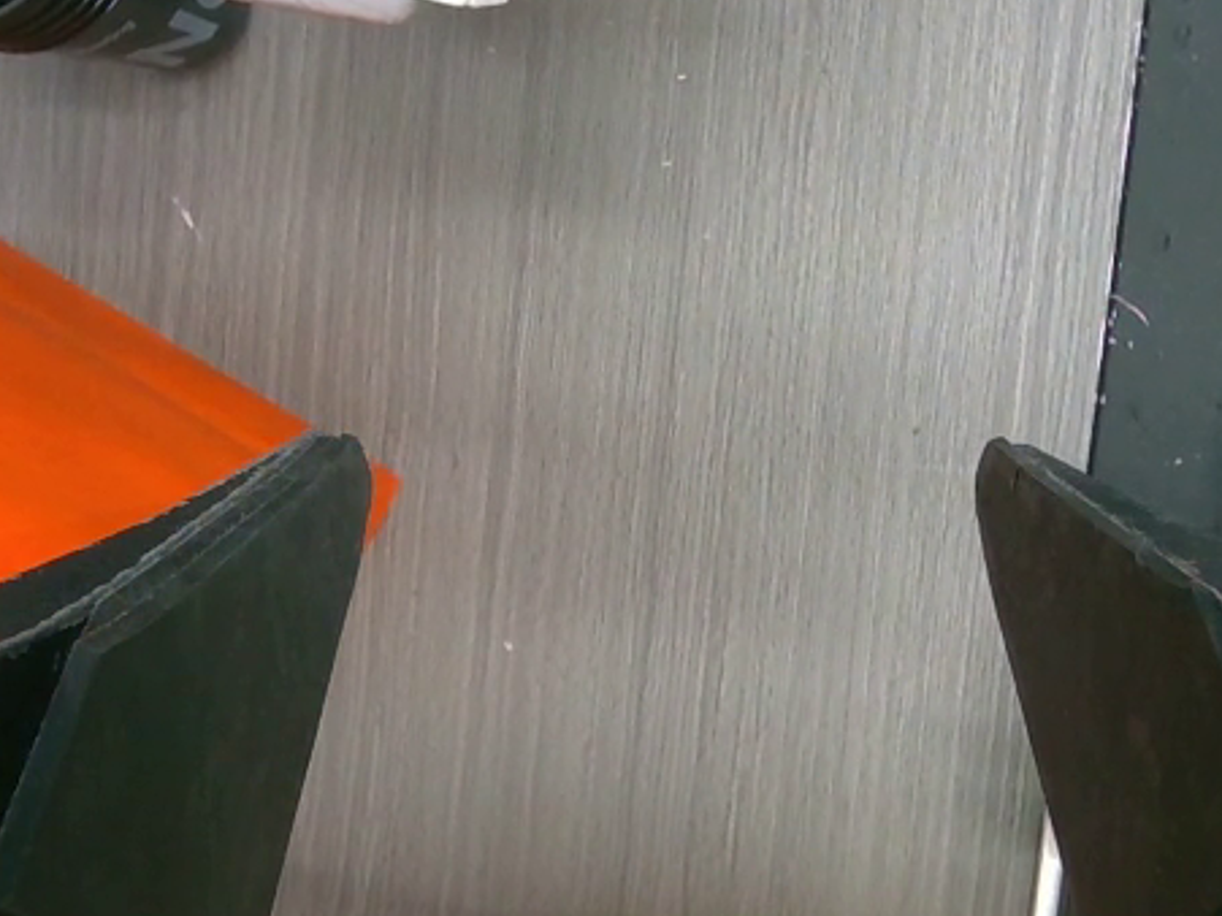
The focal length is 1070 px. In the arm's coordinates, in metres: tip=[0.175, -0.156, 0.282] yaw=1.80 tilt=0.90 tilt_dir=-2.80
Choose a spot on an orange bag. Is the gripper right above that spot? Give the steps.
Orange bag: at (14, 424)
Spot straight below the gripper: (774, 389)
Gap right in the image ≈ -0.198 m
Gap up in the image ≈ -0.005 m
Image right, in the arm's axes = (cos(yaw), sin(yaw)) = (cos(1.80), sin(1.80)) = (-0.227, 0.974)
Image up, in the arm's axes = (-sin(yaw), cos(yaw)) = (-0.974, -0.227)
Move = gap right · image right + gap up · image up = -0.198 · (-0.227, 0.974) + (-0.005) · (-0.974, -0.227) = (0.050, -0.192) m
Goal = tip + move = (0.175, -0.156) + (0.050, -0.192) = (0.225, -0.348) m
Length of the move = √(0.050² + (-0.192)²) = 0.198 m
Lined up (within 0.02 m)? 0.198 ≥ 0.02, so no
